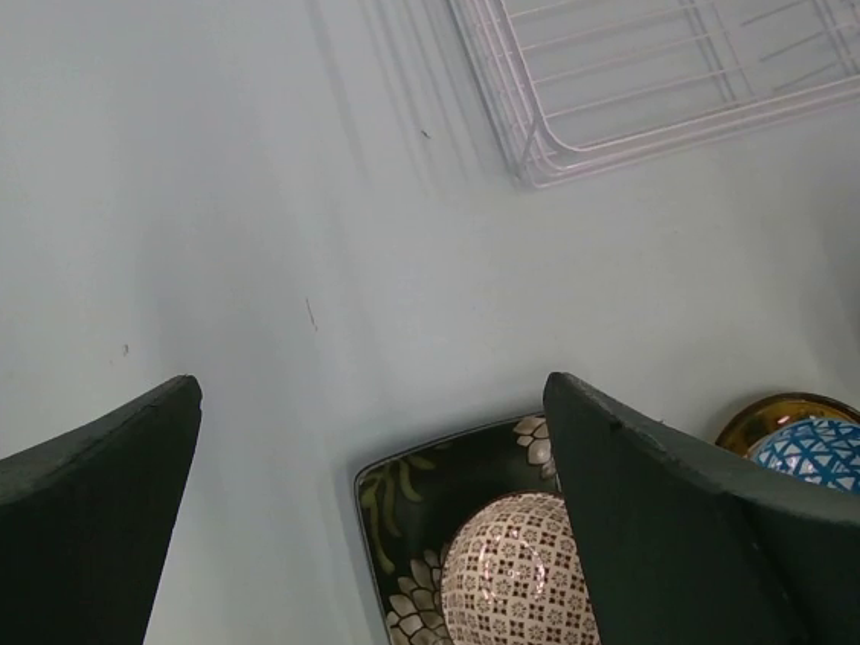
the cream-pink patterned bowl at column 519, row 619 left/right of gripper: Right
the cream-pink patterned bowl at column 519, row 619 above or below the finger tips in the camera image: Below
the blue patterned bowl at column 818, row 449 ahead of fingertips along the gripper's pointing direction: 8.8 cm
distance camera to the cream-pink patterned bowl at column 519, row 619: 33.7 cm
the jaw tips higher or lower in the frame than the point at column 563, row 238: Lower
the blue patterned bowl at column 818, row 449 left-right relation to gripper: Right
